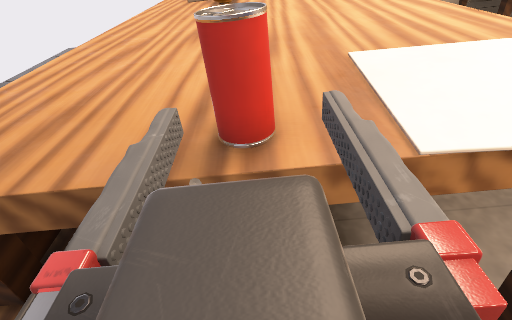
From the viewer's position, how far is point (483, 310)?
6.1cm

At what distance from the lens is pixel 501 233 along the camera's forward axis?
103.3 cm

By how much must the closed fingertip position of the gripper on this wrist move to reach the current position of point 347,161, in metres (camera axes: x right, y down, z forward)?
(0.042, 0.028, -0.043)

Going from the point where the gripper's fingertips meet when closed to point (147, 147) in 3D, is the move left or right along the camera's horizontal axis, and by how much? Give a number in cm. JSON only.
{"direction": "left", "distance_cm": 4.5}

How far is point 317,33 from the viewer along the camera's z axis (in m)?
0.636

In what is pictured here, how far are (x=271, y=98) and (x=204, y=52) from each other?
74 millimetres

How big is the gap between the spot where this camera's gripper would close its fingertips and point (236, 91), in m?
0.094

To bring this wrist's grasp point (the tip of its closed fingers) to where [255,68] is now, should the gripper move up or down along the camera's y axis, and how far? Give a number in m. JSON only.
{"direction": "up", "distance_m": 0.051}

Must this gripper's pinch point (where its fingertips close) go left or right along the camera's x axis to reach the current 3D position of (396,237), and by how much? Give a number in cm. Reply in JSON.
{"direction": "right", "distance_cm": 4.2}

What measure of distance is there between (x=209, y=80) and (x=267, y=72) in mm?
53

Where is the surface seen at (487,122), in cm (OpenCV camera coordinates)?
(21.6, -3.5, 27.1)

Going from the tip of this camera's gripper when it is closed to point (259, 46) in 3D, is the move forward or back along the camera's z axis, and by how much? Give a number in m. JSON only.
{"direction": "forward", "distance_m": 0.074}

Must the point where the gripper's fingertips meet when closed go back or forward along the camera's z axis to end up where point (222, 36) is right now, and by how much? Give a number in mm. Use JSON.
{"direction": "forward", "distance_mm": 62}

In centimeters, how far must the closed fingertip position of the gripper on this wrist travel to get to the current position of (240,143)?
11.9

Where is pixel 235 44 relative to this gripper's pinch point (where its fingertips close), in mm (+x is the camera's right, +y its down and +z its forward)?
(-13, -65, 65)

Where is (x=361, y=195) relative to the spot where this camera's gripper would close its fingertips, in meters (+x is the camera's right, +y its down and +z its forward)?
(0.043, 0.040, -0.057)

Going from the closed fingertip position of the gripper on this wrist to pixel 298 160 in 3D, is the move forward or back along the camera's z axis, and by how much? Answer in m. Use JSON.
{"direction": "forward", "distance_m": 0.095}

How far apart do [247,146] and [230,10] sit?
4.76 inches

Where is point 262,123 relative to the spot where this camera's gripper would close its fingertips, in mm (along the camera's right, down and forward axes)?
(9, -8, 112)

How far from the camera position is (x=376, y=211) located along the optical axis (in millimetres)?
94
